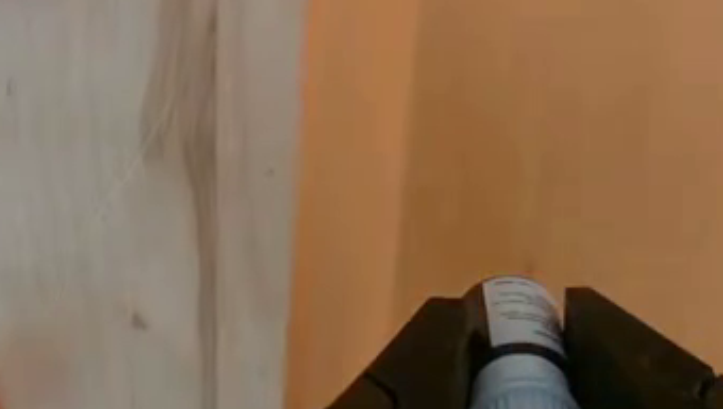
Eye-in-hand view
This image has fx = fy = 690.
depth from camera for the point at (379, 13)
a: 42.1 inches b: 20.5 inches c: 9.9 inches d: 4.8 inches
d

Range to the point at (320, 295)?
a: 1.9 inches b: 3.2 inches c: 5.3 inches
c

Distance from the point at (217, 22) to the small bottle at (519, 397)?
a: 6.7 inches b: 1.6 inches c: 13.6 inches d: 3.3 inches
d

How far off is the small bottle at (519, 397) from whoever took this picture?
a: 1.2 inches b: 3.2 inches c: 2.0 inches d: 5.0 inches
b

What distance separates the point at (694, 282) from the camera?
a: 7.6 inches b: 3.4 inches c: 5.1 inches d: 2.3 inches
c

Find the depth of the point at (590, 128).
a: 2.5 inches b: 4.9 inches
b

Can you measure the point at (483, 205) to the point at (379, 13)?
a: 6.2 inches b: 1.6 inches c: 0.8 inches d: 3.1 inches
b

